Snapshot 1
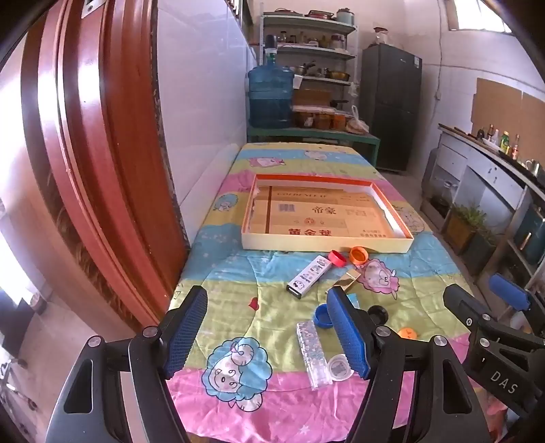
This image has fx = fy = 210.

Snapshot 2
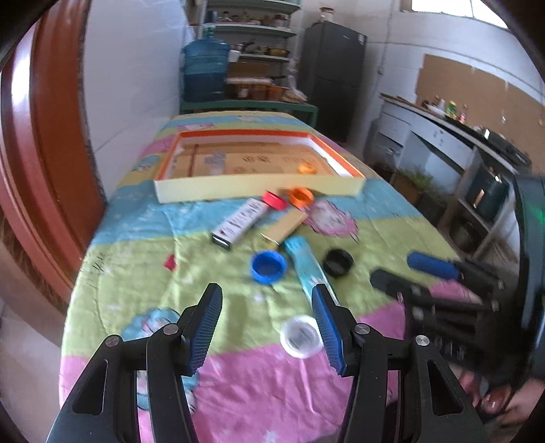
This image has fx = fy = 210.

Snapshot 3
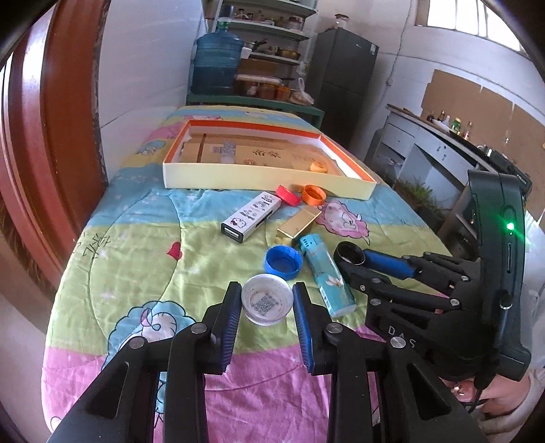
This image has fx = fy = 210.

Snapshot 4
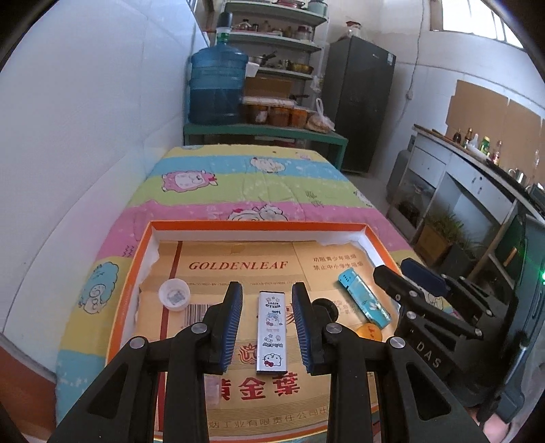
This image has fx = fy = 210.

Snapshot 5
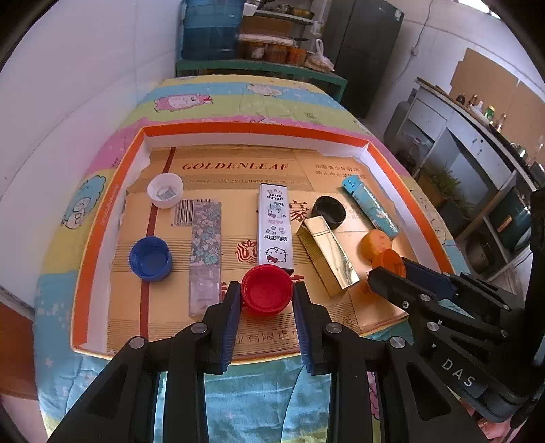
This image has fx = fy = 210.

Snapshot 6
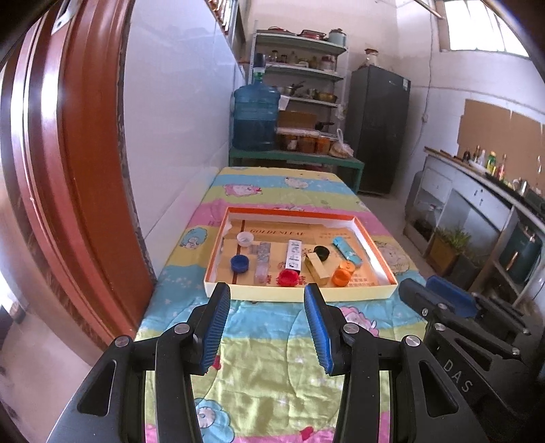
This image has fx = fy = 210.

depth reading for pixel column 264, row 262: 331 millimeters
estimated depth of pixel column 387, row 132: 1832 millimeters
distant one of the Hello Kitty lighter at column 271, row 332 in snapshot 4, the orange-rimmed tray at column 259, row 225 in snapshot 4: the orange-rimmed tray
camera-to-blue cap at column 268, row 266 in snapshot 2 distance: 191 millimeters
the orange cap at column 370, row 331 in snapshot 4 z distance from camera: 174 millimeters
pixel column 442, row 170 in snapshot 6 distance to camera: 1044 millimeters
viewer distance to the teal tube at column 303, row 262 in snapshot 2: 188 millimeters
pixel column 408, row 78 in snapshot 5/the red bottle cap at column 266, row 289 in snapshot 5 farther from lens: pixel column 408, row 78 in snapshot 5
